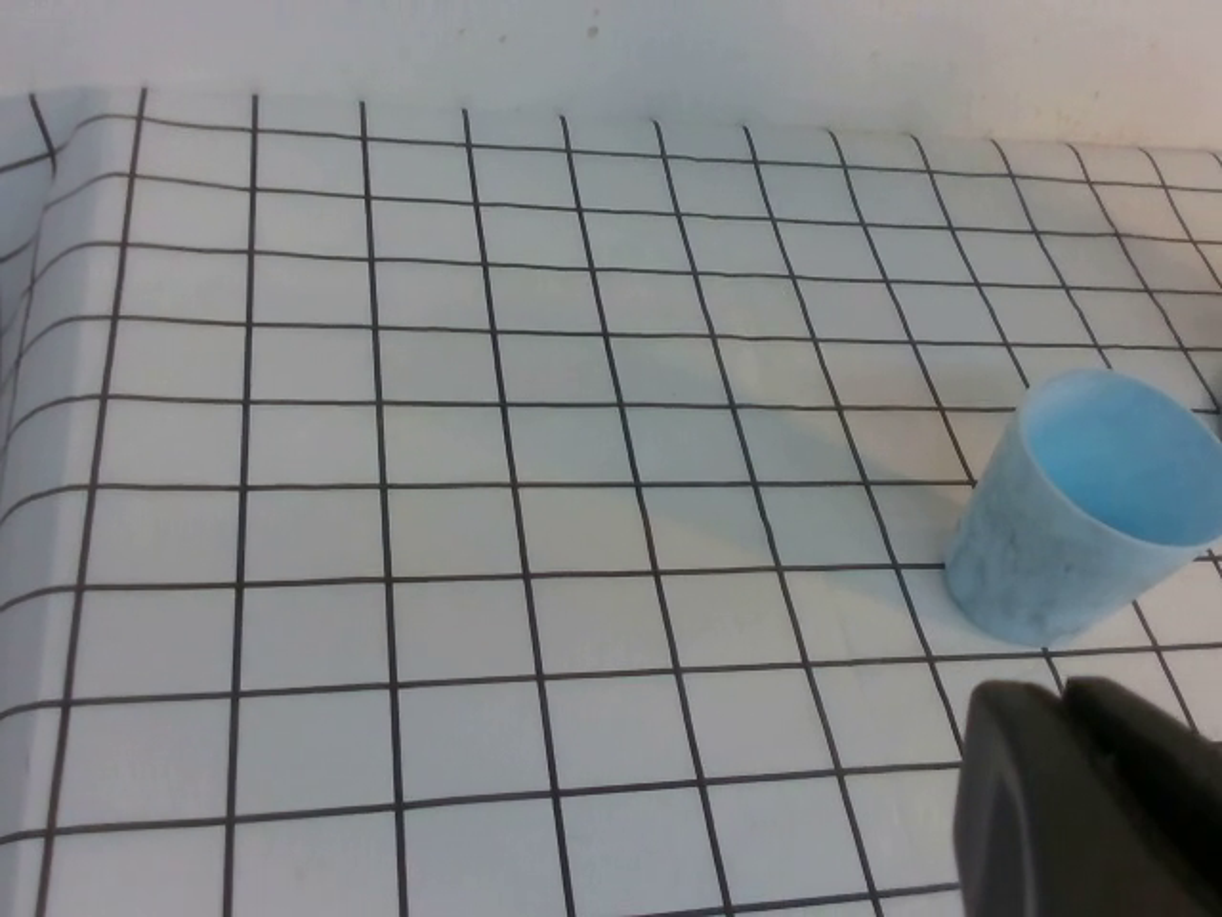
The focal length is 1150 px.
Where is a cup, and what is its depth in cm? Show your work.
Pixel: (1096, 497)
Opposite edges: (1030, 645), (1160, 392)
Size in the image = √((1160 - 1030)² + (645 - 392)²) = 284 px
True size ≈ 10.7 cm
Depth = focal length × true size / size in the image = 1150 × 10.7 / 284 = 43.3 cm
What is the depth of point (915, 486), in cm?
50.4
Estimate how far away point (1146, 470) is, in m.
0.429
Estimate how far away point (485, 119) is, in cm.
61.5
